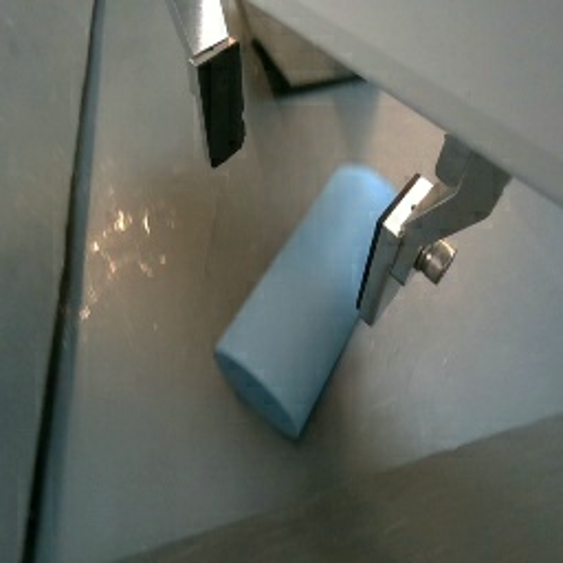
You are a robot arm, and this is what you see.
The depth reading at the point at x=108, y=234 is 19.5 centimetres.
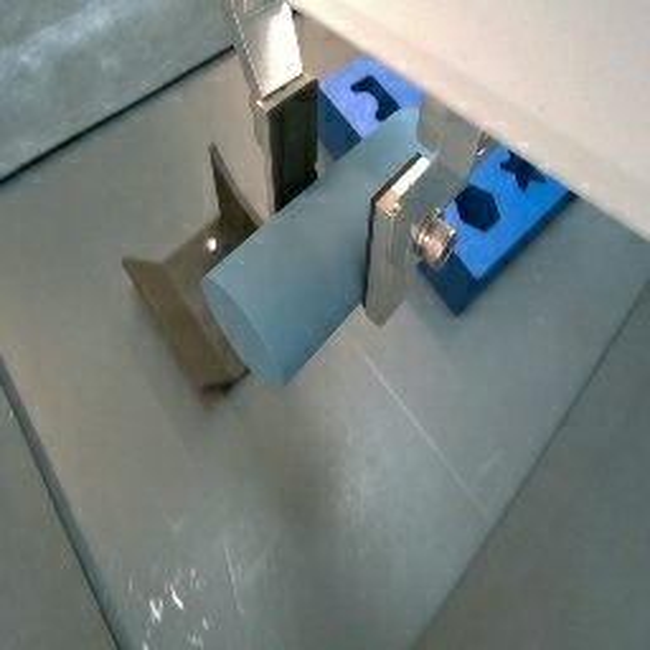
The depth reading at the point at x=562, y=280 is 40.6 centimetres.
